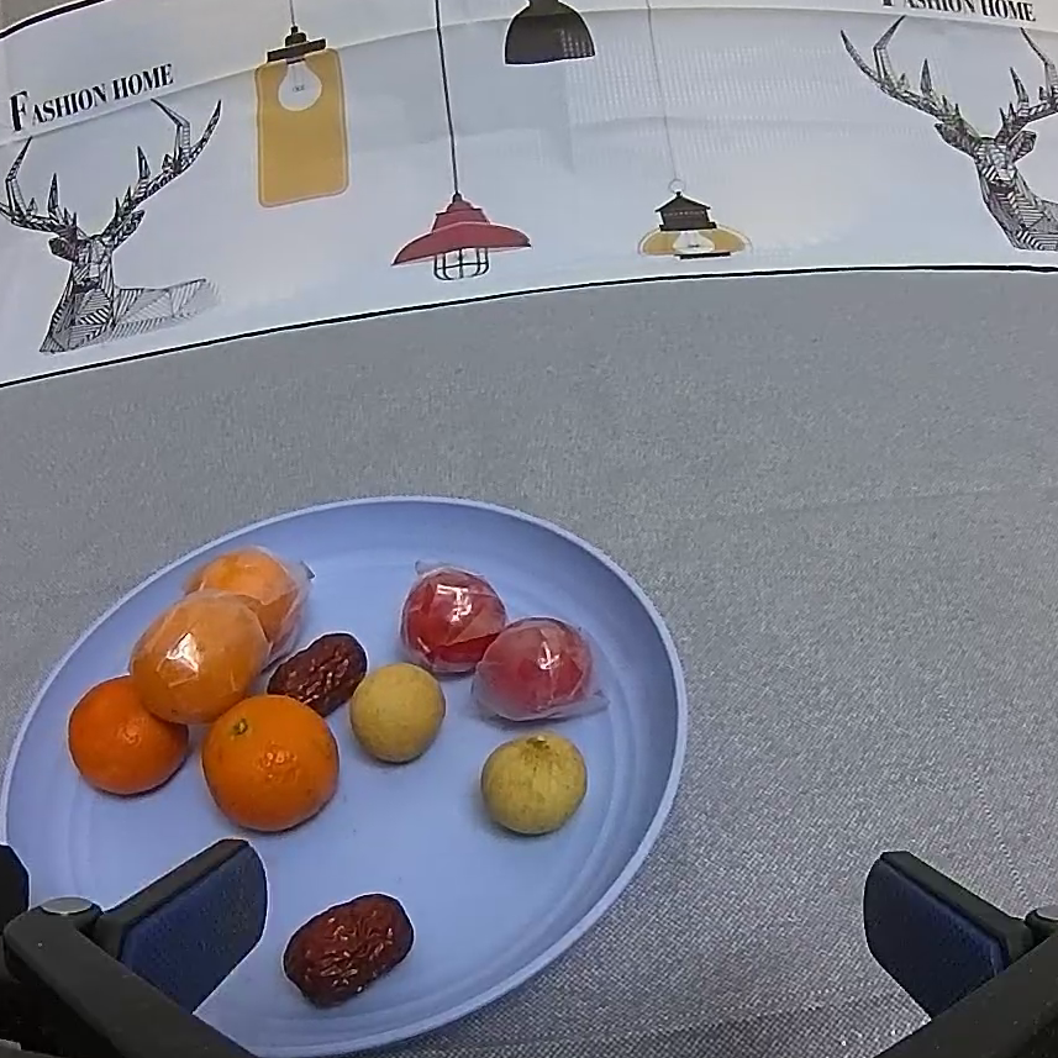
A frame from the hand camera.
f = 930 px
Input: Tell me: the deer located at (x=96, y=308) or the wrinkled dark red date located at (x=343, y=949), which is nearer the camera?
Output: The wrinkled dark red date is nearer.
Input: The yellow fruit located at (x=399, y=704) width?
Output: Around 2.5 cm, I'd say.
Input: Give me the depth of the yellow fruit located at (x=399, y=704).
Output: I'd say 25.0 cm.
